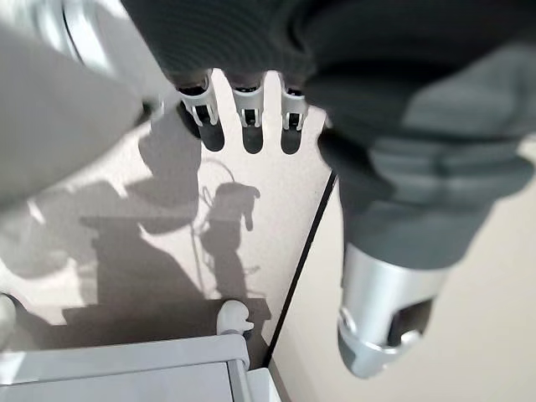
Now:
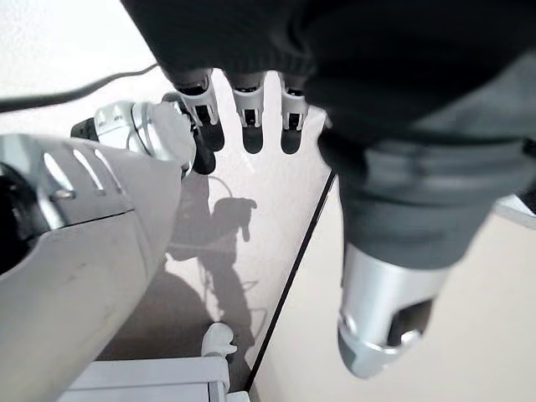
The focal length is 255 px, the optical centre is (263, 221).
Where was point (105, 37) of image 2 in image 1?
out of view
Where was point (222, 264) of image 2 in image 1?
[232, 238]
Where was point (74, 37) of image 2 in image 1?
out of view
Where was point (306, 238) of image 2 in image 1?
[320, 205]
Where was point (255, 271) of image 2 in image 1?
[268, 244]
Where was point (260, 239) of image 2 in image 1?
[270, 210]
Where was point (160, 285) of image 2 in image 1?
[168, 263]
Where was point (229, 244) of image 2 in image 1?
[238, 217]
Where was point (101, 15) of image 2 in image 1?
out of view
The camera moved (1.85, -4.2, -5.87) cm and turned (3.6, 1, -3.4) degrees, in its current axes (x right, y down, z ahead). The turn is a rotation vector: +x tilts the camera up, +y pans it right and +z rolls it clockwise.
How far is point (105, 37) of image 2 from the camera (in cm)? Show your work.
In image 1: out of view, so can't triangulate
Estimated depth ≈ 53.3 cm
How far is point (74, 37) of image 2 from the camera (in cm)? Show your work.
In image 1: out of view, so can't triangulate
Estimated depth ≈ 52.0 cm
